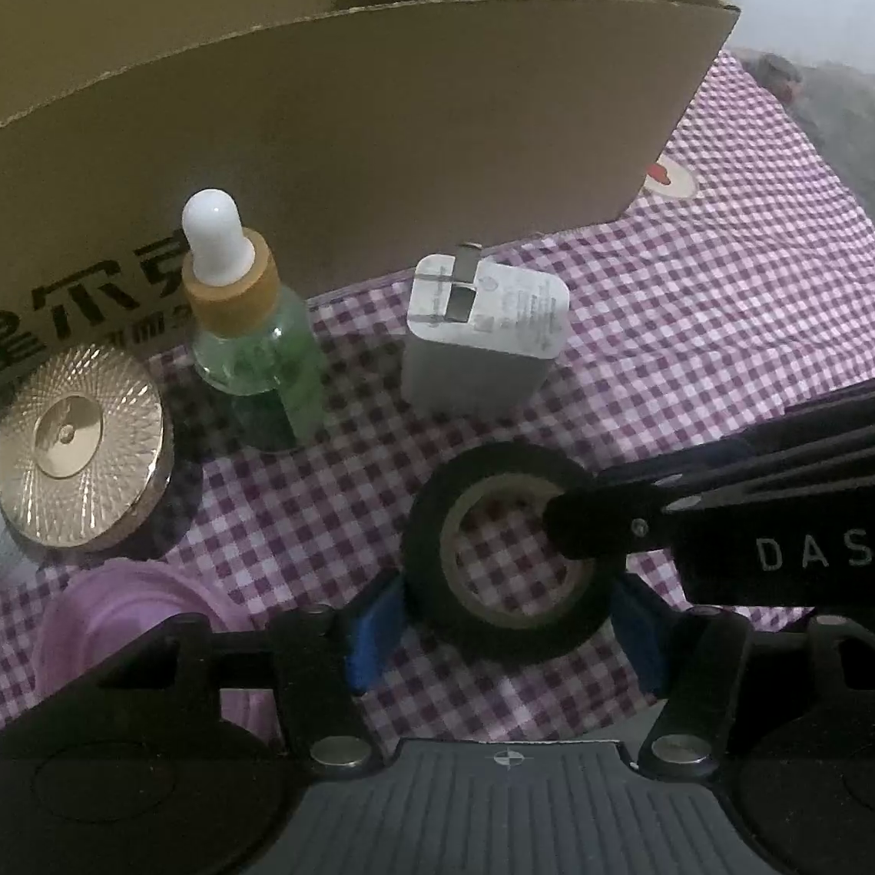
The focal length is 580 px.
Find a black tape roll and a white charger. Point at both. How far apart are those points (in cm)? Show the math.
Black tape roll: at (433, 558), depth ≈ 15.5 cm
White charger: at (479, 350), depth ≈ 14.3 cm
Offset in the image plane ≈ 5.6 cm
Depth offset = 15.5 - 14.3 = 1.2 cm
Straight-line distance = √(offset in the image plane² + depth offset²) = √(5.6² + 1.2²) = 5.7 cm
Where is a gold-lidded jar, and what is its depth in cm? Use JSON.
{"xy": [80, 458], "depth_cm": 11.3}
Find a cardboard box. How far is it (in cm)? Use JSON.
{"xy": [326, 97], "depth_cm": 11.0}
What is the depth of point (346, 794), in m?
0.052
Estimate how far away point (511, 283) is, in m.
0.150
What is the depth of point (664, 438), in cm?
19.8
